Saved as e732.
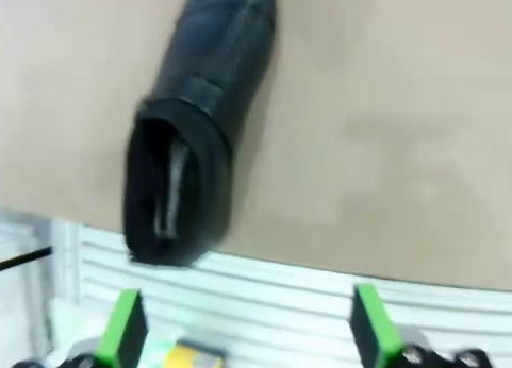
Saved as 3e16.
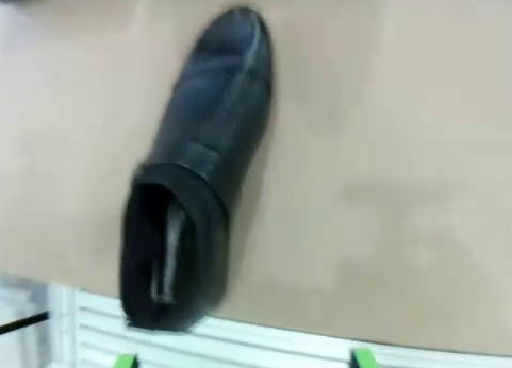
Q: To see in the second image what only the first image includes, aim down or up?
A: Down
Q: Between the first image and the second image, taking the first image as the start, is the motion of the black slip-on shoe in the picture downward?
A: Yes
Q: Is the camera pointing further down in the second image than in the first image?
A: No
